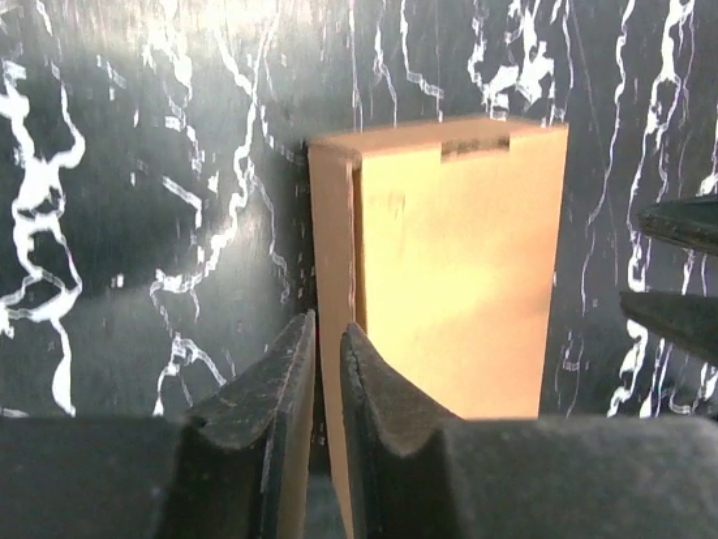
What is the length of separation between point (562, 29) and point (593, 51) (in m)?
0.025

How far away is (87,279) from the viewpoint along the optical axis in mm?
185

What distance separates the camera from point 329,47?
19.9cm

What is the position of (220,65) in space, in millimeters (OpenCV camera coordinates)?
(-50, -74, 182)

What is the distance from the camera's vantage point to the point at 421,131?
0.210 m

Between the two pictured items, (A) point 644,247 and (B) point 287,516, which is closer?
(B) point 287,516

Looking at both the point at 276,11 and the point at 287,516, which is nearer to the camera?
the point at 287,516

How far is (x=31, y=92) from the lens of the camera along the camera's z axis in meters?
0.158

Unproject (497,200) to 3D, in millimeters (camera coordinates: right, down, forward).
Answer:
(52, -26, 194)

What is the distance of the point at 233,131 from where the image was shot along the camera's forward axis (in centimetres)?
19.2

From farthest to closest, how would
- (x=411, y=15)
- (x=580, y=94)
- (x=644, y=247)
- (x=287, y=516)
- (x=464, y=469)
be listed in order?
(x=644, y=247), (x=580, y=94), (x=411, y=15), (x=287, y=516), (x=464, y=469)

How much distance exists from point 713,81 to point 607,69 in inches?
3.62

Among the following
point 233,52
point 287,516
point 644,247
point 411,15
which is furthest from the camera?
point 644,247

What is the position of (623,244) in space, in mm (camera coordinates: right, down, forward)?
(164, -15, 323)

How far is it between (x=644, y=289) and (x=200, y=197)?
29.8 centimetres

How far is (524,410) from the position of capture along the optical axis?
0.243 meters

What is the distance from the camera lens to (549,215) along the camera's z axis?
209mm

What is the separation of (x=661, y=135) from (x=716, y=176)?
0.071 meters

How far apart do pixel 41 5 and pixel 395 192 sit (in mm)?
127

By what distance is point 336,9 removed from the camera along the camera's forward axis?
19.5 cm

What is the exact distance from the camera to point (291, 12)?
188mm

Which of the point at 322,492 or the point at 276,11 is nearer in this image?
the point at 276,11

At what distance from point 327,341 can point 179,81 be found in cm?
12.3
